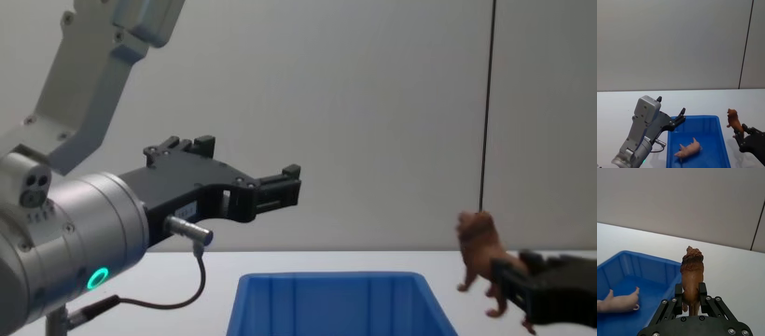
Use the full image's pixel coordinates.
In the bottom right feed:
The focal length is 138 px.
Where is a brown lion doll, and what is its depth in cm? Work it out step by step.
Location: (692, 274)
Opposite edges: (681, 280), (703, 280)
Size in pixels = 703 - 681 = 22 px
Real size ~ 2.6 cm
Distance = focal length * real size / size in pixels = 138 * 2.6 / 22 = 16.3 cm
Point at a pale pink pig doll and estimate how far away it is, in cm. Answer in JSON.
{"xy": [614, 303], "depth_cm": 25.6}
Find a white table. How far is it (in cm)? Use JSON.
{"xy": [750, 273], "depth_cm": 38.5}
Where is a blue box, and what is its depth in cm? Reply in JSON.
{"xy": [631, 269], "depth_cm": 35.5}
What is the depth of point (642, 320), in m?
0.26
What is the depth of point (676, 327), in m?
0.10
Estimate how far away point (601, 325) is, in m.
0.25
